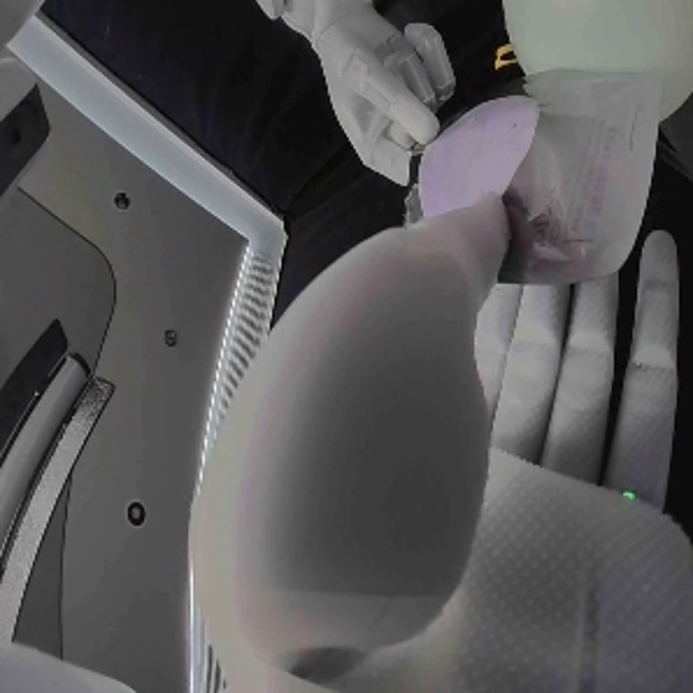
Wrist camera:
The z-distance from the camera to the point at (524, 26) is 0.13 m.
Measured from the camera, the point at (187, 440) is 1.43 m away.
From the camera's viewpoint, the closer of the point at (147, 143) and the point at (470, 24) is the point at (470, 24).
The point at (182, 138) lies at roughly 1.54 m from the camera.
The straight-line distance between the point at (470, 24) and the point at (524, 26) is 1.12 m.
